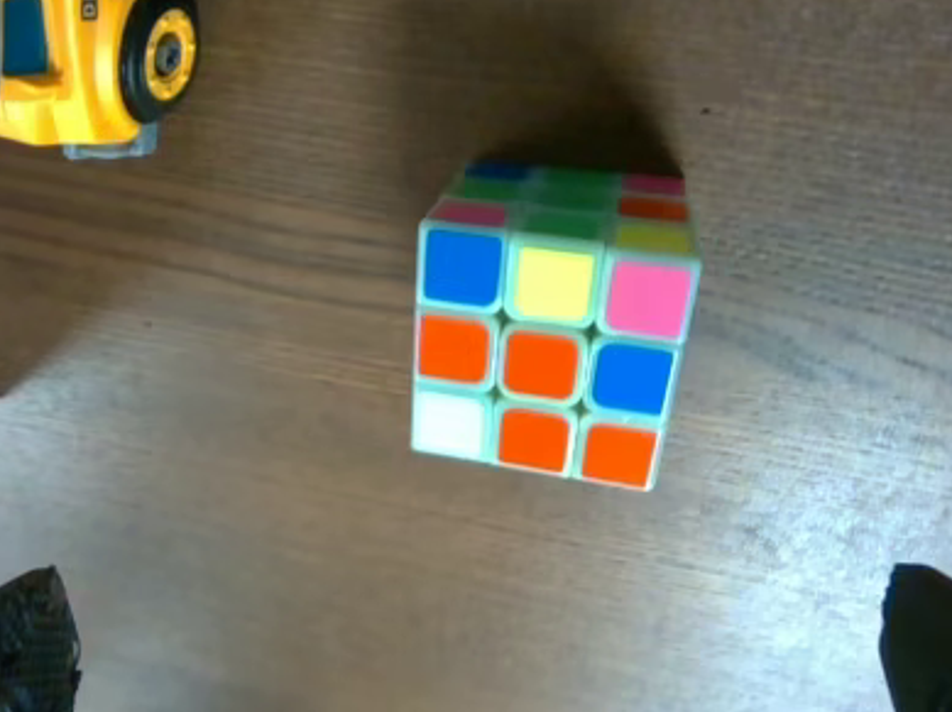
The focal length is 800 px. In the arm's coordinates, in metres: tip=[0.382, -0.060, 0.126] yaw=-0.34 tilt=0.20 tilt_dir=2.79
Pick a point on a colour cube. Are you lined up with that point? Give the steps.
Colour cube: pixel (559, 253)
Spot straight below the gripper: (533, 338)
Gap right in the image ≈ 0.005 m
Gap up in the image ≈ 0.019 m
Image right, in the arm's axes = (cos(yaw), sin(yaw)) = (cos(-0.34), sin(-0.34)) = (0.943, -0.333)
Image up, in the arm's axes = (-sin(yaw), cos(yaw)) = (0.333, 0.943)
Move = gap right × image right + gap up × image up = 0.005 × (0.943, -0.333) + 0.019 × (0.333, 0.943) = (0.011, 0.016) m
Target = tip + move = (0.382, -0.060) + (0.011, 0.016) = (0.393, -0.044) m
Distance to move = √(0.011² + 0.016²) = 0.019 m
Lined up (within 0.02 m)? 0.019 < 0.02, so yes
